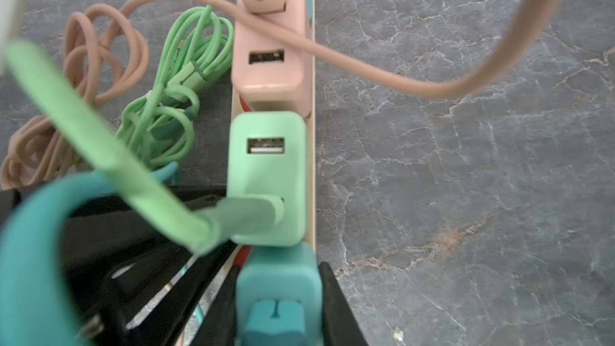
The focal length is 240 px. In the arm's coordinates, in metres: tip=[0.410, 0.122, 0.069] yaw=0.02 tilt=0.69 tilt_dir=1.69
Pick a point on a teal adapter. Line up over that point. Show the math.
Teal adapter: at (279, 282)
Where the gripper would land: (277, 282)
Offset right in the image ≈ 0.002 m
Offset up in the image ≈ 0.007 m
Image right, in the arm's axes = (cos(yaw), sin(yaw)) = (cos(0.02), sin(0.02)) = (1.000, 0.020)
Image up, in the arm's axes = (-sin(yaw), cos(yaw)) = (-0.020, 1.000)
Move = offset right × image right + offset up × image up = 0.002 × (1.000, 0.020) + 0.007 × (-0.020, 1.000) = (0.002, 0.007) m
Target = tip + move = (0.410, 0.122) + (0.002, 0.007) = (0.412, 0.129) m
Length of the move = √(0.002² + 0.007²) = 0.007 m
Lined up before the move (within 0.02 m)? 0.007 < 0.02, so yes
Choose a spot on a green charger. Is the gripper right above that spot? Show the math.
Green charger: at (269, 146)
Where the gripper would land: (277, 282)
Offset right in the image ≈ -0.001 m
Offset up in the image ≈ 0.046 m
Image right, in the arm's axes = (cos(yaw), sin(yaw)) = (cos(0.02), sin(0.02)) = (1.000, 0.020)
Image up, in the arm's axes = (-sin(yaw), cos(yaw)) = (-0.020, 1.000)
Move = offset right × image right + offset up × image up = -0.001 × (1.000, 0.020) + 0.046 × (-0.020, 1.000) = (-0.002, 0.046) m
Target = tip + move = (0.410, 0.122) + (-0.002, 0.046) = (0.408, 0.168) m
Length of the move = √((-0.002)² + 0.046²) = 0.046 m
Lined up (within 0.02 m)? 0.046 ≥ 0.02, so no
